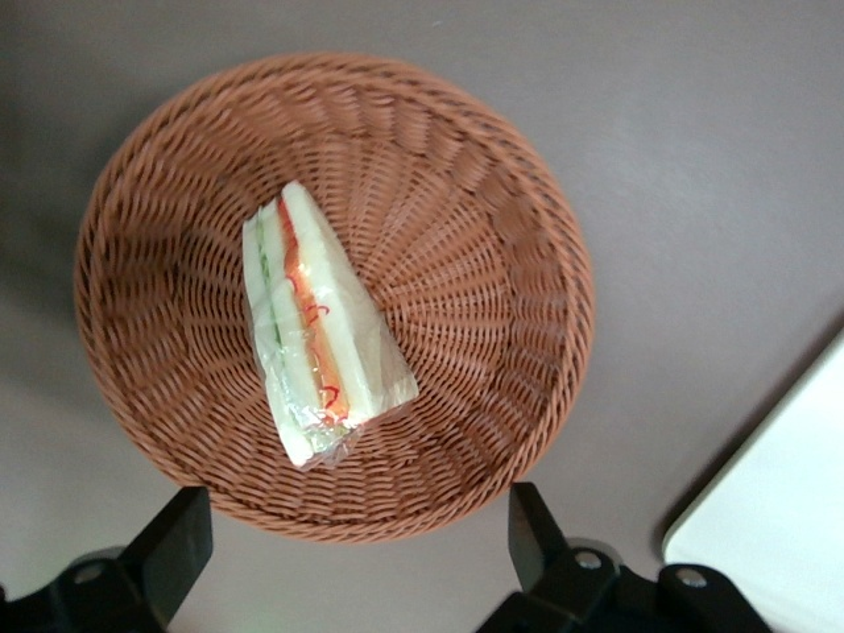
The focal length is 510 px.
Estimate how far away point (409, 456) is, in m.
0.359
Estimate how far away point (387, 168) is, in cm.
30.0
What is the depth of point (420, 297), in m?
0.322
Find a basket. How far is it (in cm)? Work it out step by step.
Position in the image: (528, 252)
Edge pixels: (97, 377), (574, 218)
Apparent size = √((574 − 97)² + (377 − 218)²) = 503 px
True size ≈ 28.5 cm
Depth = focal length × true size / apparent size = 510 × 28.5 / 503 = 28.9 cm
